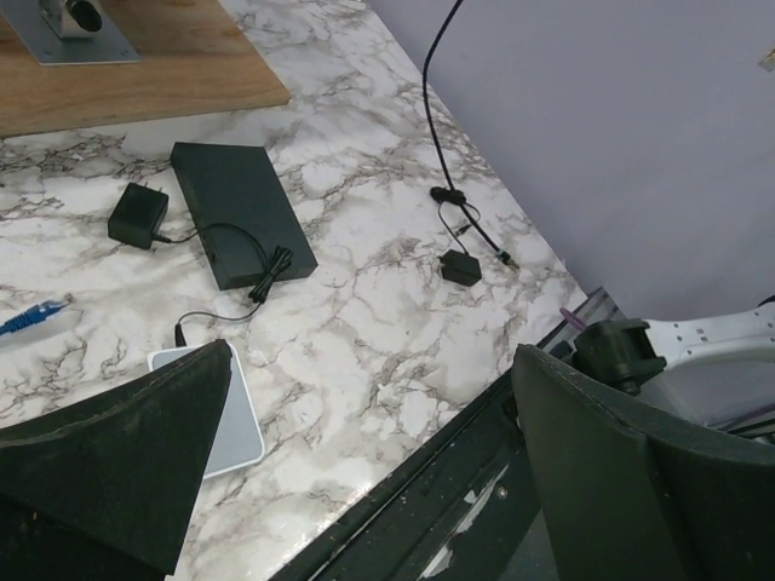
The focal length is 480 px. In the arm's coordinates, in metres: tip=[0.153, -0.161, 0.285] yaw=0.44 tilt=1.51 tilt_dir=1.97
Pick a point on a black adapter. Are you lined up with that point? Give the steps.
Black adapter: pixel (138, 214)
Spot straight below the gripper: (180, 514)
Error right in the picture: about -0.096 m
Error up in the picture: about 0.223 m
Picture right, in the arm's axes = (cos(yaw), sin(yaw)) = (cos(0.44), sin(0.44)) = (0.905, 0.426)
Picture up, in the arm's axes = (-sin(yaw), cos(yaw)) = (-0.426, 0.905)
Move = error right * picture right + error up * picture up = -0.096 * (0.905, 0.426) + 0.223 * (-0.426, 0.905) = (-0.182, 0.161) m
Goal = tip + move = (0.153, -0.161) + (-0.182, 0.161) = (-0.029, 0.000) m
Distance to move = sqrt((-0.182)^2 + 0.161^2) = 0.243 m
Lined up (within 0.02 m)? 0.243 >= 0.02, so no
